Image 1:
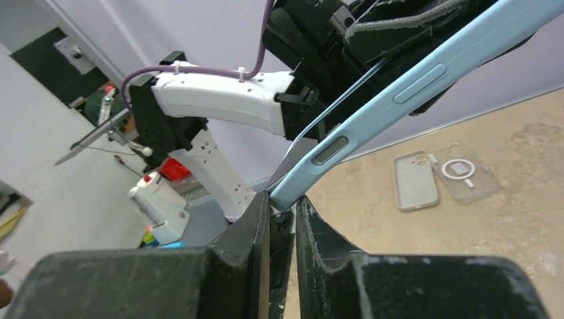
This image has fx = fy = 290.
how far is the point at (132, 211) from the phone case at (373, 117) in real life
305.9cm.
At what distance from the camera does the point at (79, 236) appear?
226.3cm.
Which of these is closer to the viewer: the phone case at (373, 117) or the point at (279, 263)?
The phone case at (373, 117).
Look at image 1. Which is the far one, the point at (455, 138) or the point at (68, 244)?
The point at (68, 244).
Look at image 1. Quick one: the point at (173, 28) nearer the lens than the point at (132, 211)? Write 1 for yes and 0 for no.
1
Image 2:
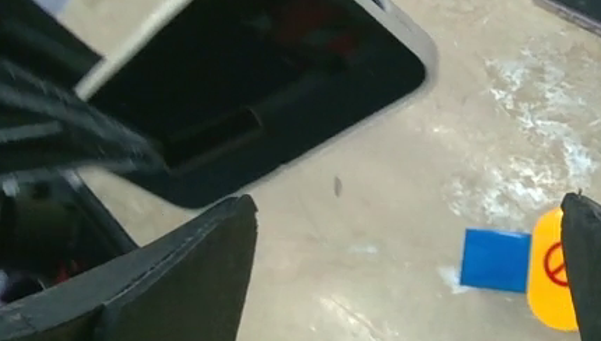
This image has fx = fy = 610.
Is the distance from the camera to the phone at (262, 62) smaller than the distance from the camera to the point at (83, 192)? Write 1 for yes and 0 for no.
1
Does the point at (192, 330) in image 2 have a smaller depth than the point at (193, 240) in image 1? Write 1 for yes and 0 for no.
1
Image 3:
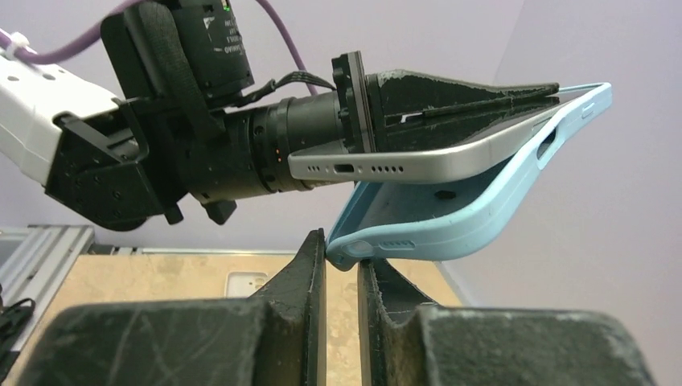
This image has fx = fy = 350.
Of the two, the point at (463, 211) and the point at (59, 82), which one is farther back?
The point at (59, 82).
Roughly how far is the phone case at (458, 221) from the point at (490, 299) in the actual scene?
68.2cm.
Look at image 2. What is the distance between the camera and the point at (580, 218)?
12.3cm.
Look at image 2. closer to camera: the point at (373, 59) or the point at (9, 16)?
The point at (373, 59).
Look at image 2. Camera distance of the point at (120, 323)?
8.8cm.
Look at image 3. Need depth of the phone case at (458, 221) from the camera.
8.0cm.
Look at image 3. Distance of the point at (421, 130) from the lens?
16.2cm.
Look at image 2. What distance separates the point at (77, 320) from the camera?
8.0cm.
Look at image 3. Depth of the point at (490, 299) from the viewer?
68.2cm.
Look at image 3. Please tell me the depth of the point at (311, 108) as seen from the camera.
19.3cm.
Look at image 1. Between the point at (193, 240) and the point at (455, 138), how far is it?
75.0cm.
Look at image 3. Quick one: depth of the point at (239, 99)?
20.5cm.
